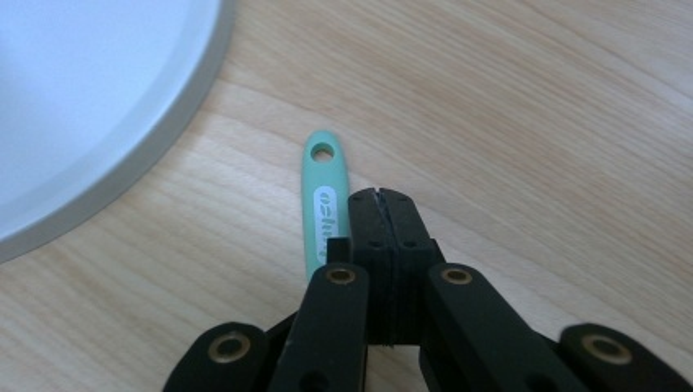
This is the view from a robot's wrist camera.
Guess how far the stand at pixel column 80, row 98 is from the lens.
12 centimetres
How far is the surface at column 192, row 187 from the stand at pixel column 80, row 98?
5 centimetres
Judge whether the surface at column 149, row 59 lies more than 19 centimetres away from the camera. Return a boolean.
false
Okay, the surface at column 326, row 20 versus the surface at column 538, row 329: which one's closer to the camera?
the surface at column 538, row 329
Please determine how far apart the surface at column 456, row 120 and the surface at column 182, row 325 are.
11 centimetres
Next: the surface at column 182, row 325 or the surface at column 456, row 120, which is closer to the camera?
the surface at column 182, row 325
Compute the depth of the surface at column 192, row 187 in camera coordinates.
12 centimetres
